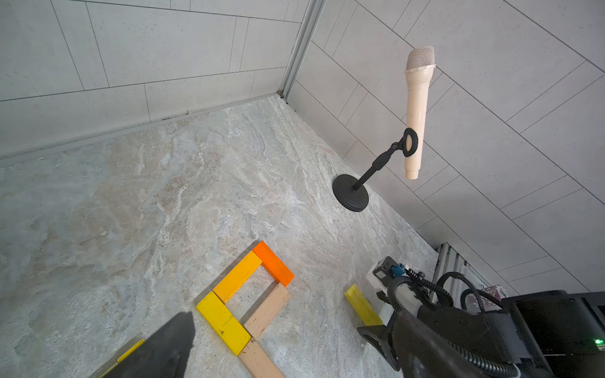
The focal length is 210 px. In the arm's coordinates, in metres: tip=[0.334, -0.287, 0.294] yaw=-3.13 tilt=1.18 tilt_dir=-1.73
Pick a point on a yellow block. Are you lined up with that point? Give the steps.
Yellow block: at (217, 314)
Spot straight below the gripper: (218, 360)
Gap right in the picture ≈ -0.014 m
Gap up in the picture ≈ 0.051 m
Picture right, in the arm's axes = (cos(yaw), sin(yaw)) = (cos(-3.13), sin(-3.13)) = (-1.000, -0.012)
Picture up, in the arm's axes = (-sin(yaw), cos(yaw)) = (0.012, -1.000)
Move = gap right × picture right + gap up × picture up = -0.014 × (-1.000, -0.012) + 0.051 × (0.012, -1.000) = (0.015, -0.051) m
Target = tip + move = (0.334, -0.287) + (0.015, -0.051) = (0.349, -0.338) m
Distance to move = √(0.015² + (-0.051)²) = 0.053 m
Lined up (within 0.02 m)? 0.053 ≥ 0.02, so no
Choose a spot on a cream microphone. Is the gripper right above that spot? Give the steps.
Cream microphone: at (421, 59)
Spot straight below the gripper: (218, 360)
Gap right in the picture ≈ 0.222 m
Gap up in the picture ≈ 0.385 m
Picture right, in the arm's axes = (cos(yaw), sin(yaw)) = (cos(-3.13), sin(-3.13)) = (-1.000, -0.012)
Picture up, in the arm's axes = (-sin(yaw), cos(yaw)) = (0.012, -1.000)
Move = gap right × picture right + gap up × picture up = 0.222 × (-1.000, -0.012) + 0.385 × (0.012, -1.000) = (-0.217, -0.388) m
Target = tip + move = (0.334, -0.287) + (-0.217, -0.388) = (0.117, -0.675) m
Distance to move = √((-0.217)² + (-0.388)²) = 0.445 m
Lined up (within 0.02 m)? 0.445 ≥ 0.02, so no
